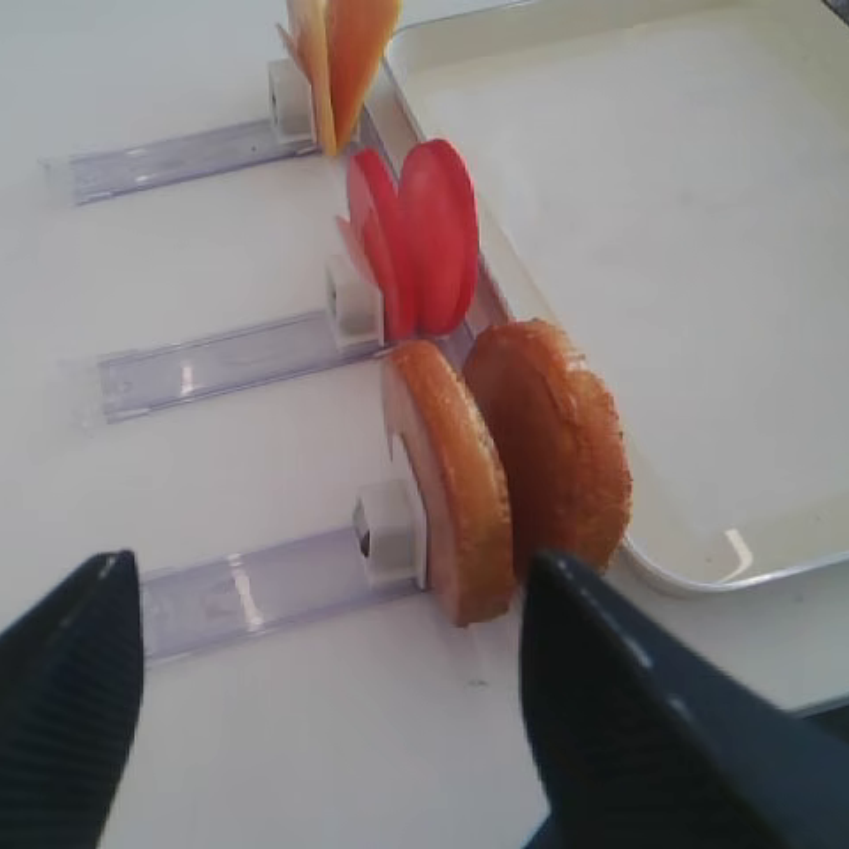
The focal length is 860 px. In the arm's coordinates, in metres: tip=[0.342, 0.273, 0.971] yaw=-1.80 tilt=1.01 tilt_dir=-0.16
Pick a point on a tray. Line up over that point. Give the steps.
Tray: at (674, 246)
Spot straight below the gripper: (393, 835)
Offset right in the picture: about 0.150 m
Offset up in the picture: about 0.252 m
Picture right, in the arm's axes = (cos(yaw), sin(yaw)) = (cos(-1.80), sin(-1.80)) = (-0.227, -0.974)
Picture up, in the arm's axes = (-sin(yaw), cos(yaw)) = (0.974, -0.227)
Move = offset right * picture right + offset up * picture up = 0.150 * (-0.227, -0.974) + 0.252 * (0.974, -0.227) = (0.211, -0.203) m
Goal = tip + move = (0.342, 0.273) + (0.211, -0.203) = (0.553, 0.070) m
Distance to move = sqrt(0.211^2 + (-0.203)^2) = 0.293 m
Lined up before the move (within 0.02 m)? 0.293 >= 0.02, so no
